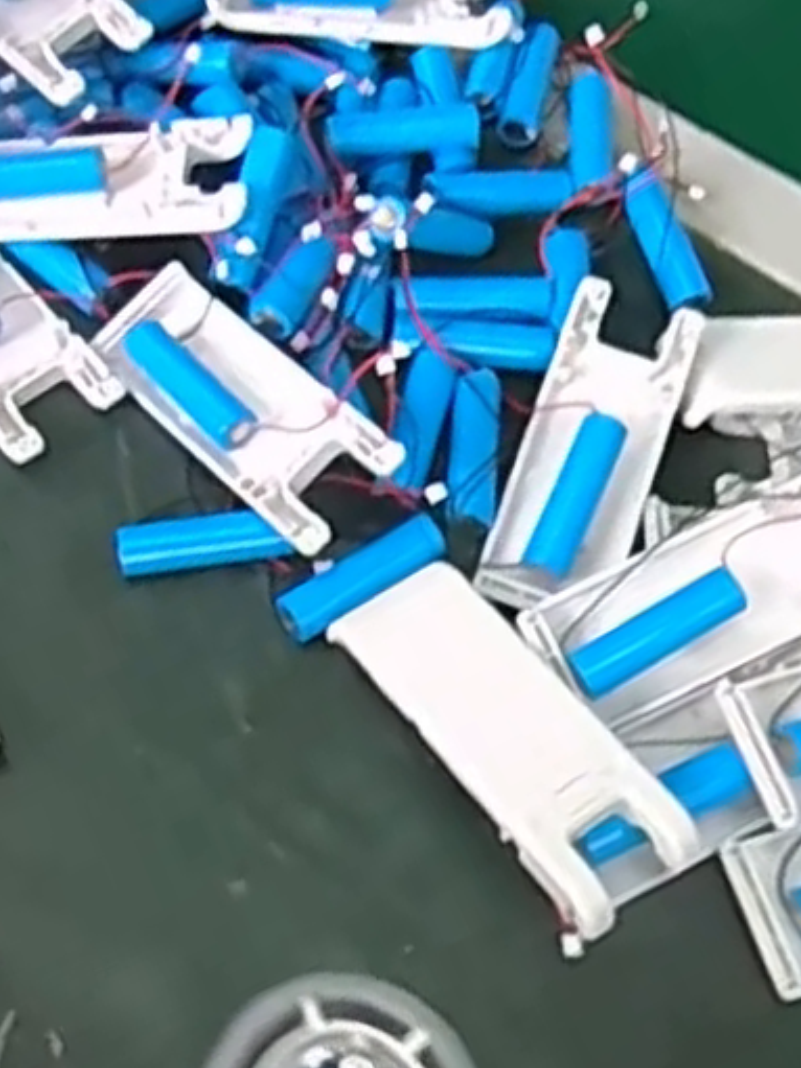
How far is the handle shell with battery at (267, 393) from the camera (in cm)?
39.3
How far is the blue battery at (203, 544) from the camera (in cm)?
38.1
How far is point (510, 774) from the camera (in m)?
0.339
